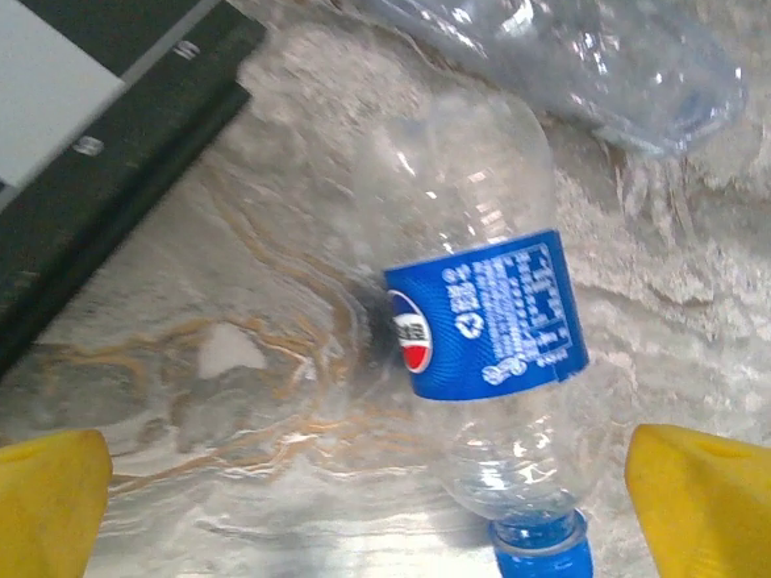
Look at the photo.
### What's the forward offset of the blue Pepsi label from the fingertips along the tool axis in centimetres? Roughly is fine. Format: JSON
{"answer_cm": 5}

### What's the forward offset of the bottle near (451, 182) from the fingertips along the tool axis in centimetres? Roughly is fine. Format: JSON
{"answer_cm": 7}

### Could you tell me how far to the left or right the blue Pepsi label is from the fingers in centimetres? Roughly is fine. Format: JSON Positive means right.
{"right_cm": 3}

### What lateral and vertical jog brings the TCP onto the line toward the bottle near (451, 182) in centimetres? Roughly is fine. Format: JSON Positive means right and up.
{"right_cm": 2, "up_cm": 3}

